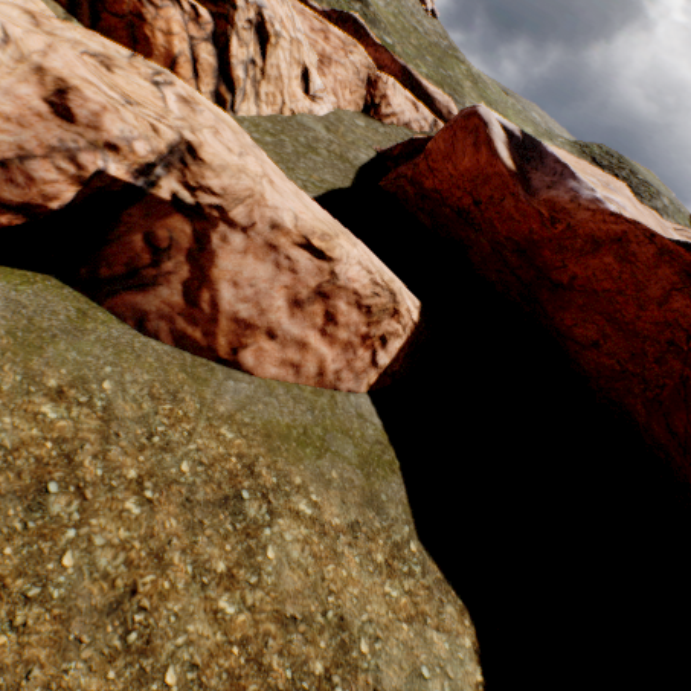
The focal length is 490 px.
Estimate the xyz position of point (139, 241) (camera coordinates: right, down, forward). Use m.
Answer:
(-4.42, -2.31, 10.80)

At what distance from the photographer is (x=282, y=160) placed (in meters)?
19.6

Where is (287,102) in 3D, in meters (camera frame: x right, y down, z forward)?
(-2.82, -12.01, 23.16)

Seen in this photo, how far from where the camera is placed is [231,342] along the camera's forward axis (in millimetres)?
11321

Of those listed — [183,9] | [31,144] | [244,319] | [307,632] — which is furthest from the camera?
[183,9]

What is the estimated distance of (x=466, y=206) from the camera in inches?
761

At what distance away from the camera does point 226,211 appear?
449 inches

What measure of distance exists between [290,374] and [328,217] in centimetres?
540

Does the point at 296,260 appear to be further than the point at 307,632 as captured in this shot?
Yes

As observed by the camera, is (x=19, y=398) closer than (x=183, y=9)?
Yes

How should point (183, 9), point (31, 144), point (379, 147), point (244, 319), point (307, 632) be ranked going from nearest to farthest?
1. point (307, 632)
2. point (31, 144)
3. point (244, 319)
4. point (183, 9)
5. point (379, 147)

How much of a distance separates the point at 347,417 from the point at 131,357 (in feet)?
15.8

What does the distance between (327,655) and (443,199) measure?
16.9m

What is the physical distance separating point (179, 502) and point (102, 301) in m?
4.61

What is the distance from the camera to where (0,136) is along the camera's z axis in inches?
354

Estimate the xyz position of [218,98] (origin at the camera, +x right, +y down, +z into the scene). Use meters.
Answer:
(-5.14, -10.17, 19.44)

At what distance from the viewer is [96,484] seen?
8.46 metres

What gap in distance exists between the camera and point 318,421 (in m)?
11.4

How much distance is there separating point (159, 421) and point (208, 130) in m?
7.38

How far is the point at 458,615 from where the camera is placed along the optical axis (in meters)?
9.75

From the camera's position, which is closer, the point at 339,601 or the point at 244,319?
the point at 339,601

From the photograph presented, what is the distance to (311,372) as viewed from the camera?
475 inches

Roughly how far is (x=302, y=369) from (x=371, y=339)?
2.04 m
